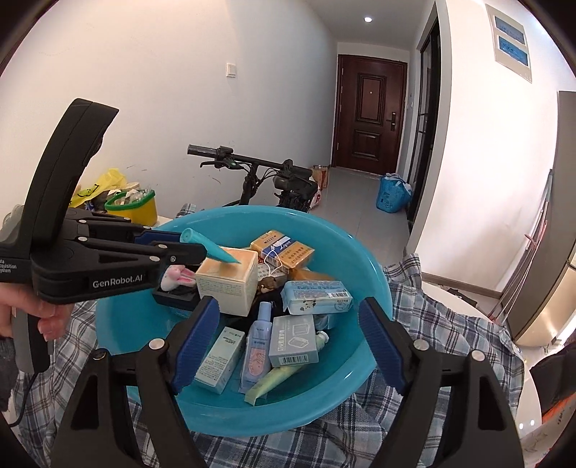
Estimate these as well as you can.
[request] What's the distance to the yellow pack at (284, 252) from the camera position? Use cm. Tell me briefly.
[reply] The distance from the camera to the yellow pack at (284, 252) is 32.1 centimetres.
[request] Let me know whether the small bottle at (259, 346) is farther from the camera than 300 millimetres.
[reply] no
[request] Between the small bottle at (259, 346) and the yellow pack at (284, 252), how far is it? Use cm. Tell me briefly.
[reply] The yellow pack at (284, 252) and the small bottle at (259, 346) are 14.2 centimetres apart.
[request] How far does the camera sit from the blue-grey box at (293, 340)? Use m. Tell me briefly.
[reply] Seen from the camera, the blue-grey box at (293, 340) lies at a depth of 0.203 metres.
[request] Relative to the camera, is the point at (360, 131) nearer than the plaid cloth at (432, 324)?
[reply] no
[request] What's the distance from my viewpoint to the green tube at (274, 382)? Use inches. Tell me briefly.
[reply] Along the camera's viewing axis, the green tube at (274, 382) is 7.1 inches out.
